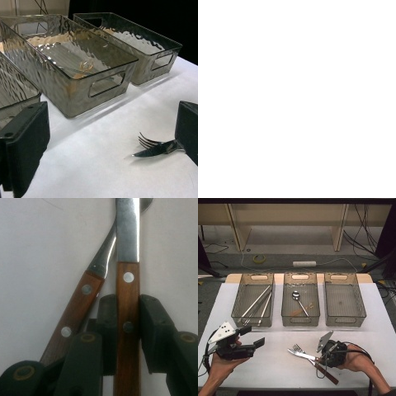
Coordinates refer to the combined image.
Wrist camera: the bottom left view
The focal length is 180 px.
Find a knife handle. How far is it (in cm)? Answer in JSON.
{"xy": [127, 300], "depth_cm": 8.6}
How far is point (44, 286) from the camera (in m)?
0.115
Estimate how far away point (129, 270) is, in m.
0.086
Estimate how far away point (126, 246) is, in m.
0.089
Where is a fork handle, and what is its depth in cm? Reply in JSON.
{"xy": [77, 309], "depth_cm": 9.1}
